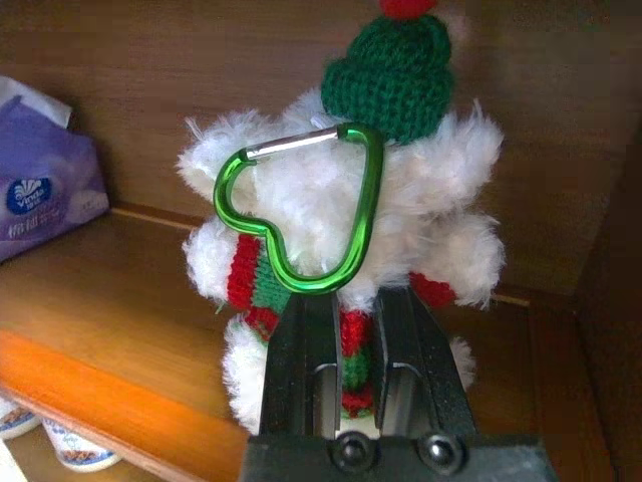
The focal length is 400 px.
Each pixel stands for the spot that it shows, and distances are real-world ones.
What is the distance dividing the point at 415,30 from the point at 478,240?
5.1 centimetres

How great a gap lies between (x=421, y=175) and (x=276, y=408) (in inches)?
2.22

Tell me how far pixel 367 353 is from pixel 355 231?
0.092 feet

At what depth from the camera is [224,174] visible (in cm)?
9.4

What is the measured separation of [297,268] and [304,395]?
0.031 meters

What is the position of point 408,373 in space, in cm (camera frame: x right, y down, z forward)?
(1.7, 2.4, 7.3)

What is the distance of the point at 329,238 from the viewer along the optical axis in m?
0.086

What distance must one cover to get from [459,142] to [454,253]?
0.026 m

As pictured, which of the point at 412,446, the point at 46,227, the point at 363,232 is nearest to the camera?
the point at 412,446

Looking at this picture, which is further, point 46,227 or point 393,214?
point 46,227

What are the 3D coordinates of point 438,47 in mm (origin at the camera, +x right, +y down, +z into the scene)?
(29, -45, 92)

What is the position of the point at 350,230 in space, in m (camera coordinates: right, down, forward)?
(0.007, -0.002, 0.086)

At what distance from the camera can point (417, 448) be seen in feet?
0.189

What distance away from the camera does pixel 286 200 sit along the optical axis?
9.0cm

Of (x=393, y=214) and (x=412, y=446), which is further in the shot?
(x=393, y=214)

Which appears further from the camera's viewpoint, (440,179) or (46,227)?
(46,227)

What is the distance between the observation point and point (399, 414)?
0.245 ft

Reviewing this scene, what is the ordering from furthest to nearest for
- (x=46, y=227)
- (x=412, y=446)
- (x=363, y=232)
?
(x=46, y=227) > (x=363, y=232) > (x=412, y=446)

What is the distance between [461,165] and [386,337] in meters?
0.042

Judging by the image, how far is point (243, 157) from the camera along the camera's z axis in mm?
92

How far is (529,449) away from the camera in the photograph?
56 millimetres

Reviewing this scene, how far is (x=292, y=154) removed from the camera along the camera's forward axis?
0.091m

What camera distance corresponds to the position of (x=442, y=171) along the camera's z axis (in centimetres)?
8.7
